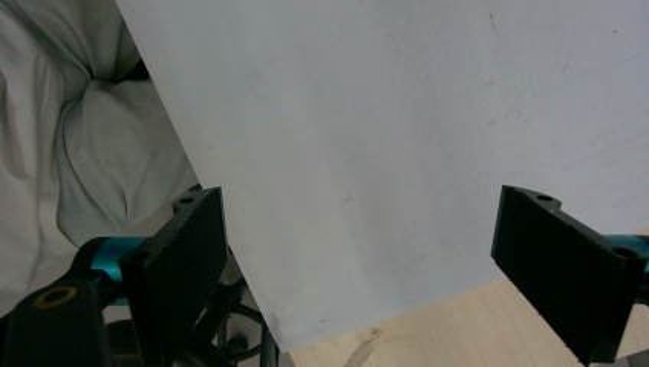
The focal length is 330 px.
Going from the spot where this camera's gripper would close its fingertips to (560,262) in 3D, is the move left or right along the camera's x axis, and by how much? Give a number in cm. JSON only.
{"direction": "right", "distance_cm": 4.5}

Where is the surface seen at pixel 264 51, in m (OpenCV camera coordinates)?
(-0.042, -0.093, 0.235)

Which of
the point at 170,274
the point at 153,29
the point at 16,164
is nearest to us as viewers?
the point at 170,274

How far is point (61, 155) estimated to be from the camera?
34.6cm

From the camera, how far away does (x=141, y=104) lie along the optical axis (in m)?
0.361

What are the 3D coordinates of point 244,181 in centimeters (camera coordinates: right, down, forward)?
(-6.0, -0.1, 25.1)

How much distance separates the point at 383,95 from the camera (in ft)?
0.781

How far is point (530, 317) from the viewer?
0.857ft

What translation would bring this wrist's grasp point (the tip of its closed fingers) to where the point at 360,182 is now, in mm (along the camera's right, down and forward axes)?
(18, -7, 137)

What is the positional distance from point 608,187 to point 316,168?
217 mm

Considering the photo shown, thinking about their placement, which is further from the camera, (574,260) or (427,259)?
(427,259)

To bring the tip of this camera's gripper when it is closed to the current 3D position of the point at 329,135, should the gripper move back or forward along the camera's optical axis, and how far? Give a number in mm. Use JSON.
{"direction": "forward", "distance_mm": 131}

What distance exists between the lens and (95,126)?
35.8 cm

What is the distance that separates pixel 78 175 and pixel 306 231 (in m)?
0.267

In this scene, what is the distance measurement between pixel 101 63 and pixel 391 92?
362mm

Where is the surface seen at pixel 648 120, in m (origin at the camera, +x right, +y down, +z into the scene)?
(0.231, -0.045, 0.236)

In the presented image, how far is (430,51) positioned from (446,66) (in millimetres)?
15

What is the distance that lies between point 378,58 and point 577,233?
19.1 cm

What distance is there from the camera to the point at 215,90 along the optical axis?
0.789 feet

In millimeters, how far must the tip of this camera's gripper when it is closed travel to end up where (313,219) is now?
145

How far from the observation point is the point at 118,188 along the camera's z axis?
1.160 ft

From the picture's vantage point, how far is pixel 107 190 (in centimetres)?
35.2

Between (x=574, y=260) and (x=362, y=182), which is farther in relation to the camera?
(x=362, y=182)

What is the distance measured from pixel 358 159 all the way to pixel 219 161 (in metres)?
0.104

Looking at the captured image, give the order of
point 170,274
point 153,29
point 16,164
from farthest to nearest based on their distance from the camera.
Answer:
point 16,164 → point 153,29 → point 170,274

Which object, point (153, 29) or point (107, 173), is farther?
point (107, 173)

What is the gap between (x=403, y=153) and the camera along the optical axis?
24.4 centimetres
